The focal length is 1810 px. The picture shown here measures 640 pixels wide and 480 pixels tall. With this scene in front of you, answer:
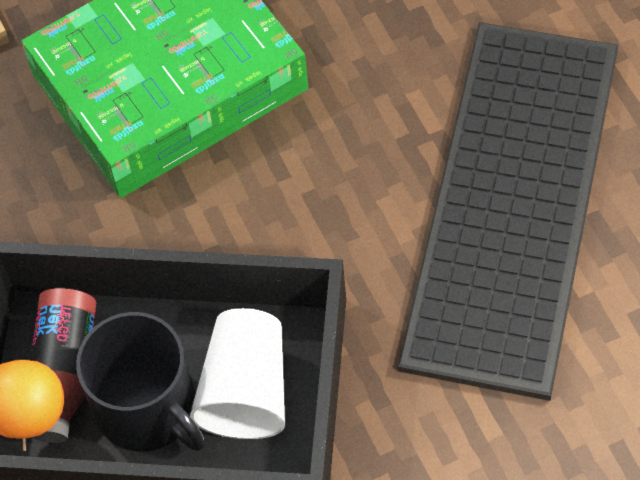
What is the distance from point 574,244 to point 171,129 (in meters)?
0.365

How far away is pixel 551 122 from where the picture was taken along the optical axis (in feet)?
5.319

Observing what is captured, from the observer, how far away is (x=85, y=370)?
1.471m

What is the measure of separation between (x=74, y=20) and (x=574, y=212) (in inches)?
19.06

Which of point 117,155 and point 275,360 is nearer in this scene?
point 275,360

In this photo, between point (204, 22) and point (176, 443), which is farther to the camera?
point (204, 22)

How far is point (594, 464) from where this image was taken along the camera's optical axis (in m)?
1.479

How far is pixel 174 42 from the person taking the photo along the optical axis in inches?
64.20

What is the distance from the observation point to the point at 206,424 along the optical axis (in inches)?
58.74

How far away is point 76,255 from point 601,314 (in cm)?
44.7

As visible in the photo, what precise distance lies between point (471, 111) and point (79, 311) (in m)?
0.397

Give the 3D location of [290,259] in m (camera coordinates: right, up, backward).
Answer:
(-0.024, -0.016, -1.500)

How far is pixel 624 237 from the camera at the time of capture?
157.8 centimetres

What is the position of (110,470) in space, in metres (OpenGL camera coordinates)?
(-0.164, -0.181, -1.419)

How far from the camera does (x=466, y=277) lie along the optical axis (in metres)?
1.548

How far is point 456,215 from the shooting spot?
5.176 feet
